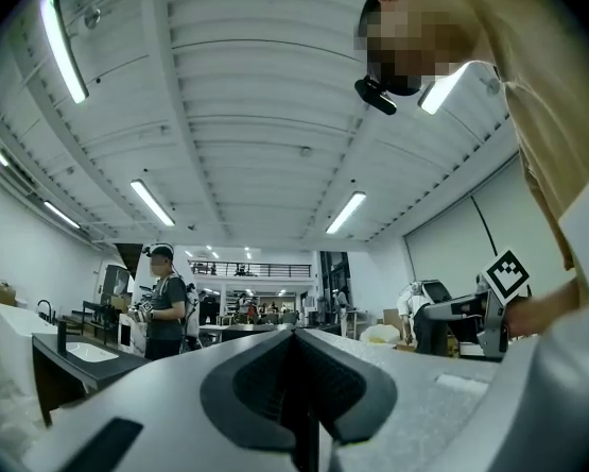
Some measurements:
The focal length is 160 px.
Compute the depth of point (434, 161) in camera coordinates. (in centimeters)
196.1 centimeters
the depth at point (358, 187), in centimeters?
263.4 centimeters
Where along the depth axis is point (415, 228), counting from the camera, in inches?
122.1 inches
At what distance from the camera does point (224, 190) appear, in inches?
102.5 inches
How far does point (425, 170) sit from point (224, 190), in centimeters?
344.4 centimeters
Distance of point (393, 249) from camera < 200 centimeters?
No
